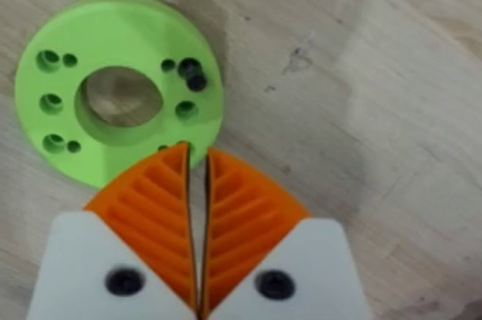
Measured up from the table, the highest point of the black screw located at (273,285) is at 14.8 centimetres.
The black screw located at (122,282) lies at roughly 11.0 centimetres from the camera.
